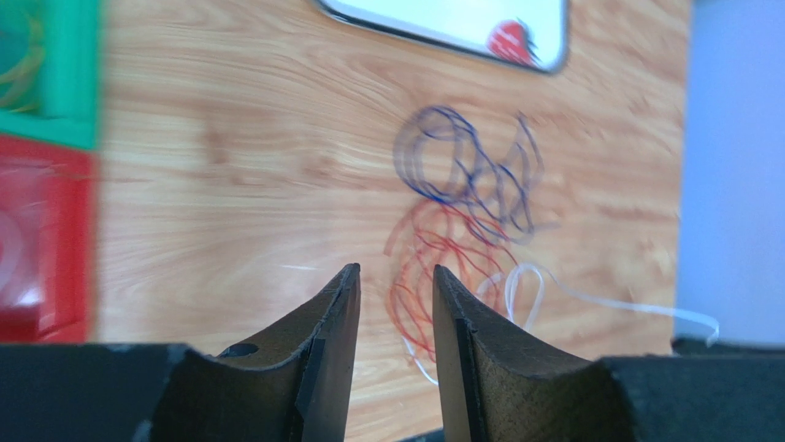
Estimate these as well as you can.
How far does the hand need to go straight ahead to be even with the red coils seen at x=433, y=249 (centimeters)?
17.3cm ahead.

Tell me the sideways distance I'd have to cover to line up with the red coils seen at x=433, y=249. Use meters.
Estimate: 0.037m right.

